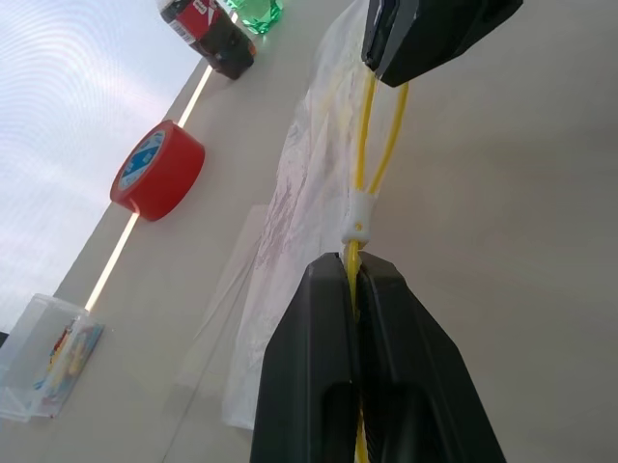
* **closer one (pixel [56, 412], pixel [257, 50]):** Pixel [56, 412]
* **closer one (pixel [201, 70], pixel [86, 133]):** Pixel [201, 70]
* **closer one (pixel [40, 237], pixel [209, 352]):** Pixel [209, 352]
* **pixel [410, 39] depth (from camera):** 9.2 cm
